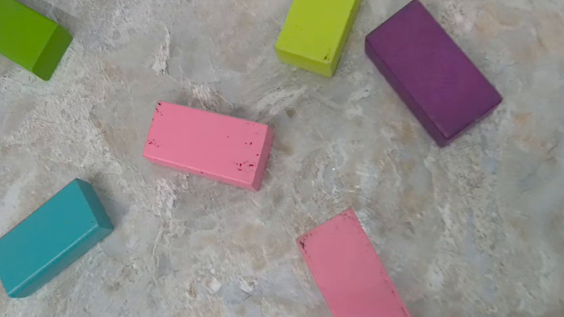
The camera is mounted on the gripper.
true length of the blue brick at pixel (66, 225) - 6.4 centimeters
required jaw opening for the blue brick at pixel (66, 225) - 3.2 centimeters
more distant of the pink brick at pixel (363, 300) / the blue brick at pixel (66, 225) - The blue brick
the purple brick at pixel (429, 70) → the pink brick at pixel (363, 300) length - 10.0 centimeters
distance camera to the purple brick at pixel (429, 70) - 20.1 centimeters
